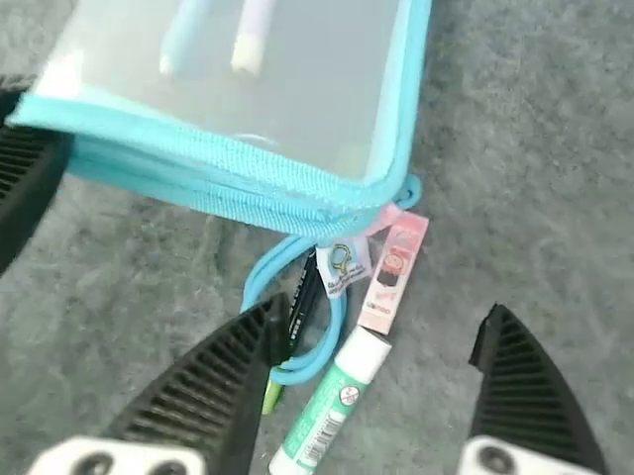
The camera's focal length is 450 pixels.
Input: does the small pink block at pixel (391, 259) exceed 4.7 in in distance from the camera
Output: Yes.
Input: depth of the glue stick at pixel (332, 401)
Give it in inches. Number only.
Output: 8.2
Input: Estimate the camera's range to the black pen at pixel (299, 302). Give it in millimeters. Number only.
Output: 224
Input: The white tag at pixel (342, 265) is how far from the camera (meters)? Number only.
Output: 0.226
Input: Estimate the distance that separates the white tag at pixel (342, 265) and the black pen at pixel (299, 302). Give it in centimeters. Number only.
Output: 2.8
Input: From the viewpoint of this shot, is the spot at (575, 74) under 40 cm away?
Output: Yes.
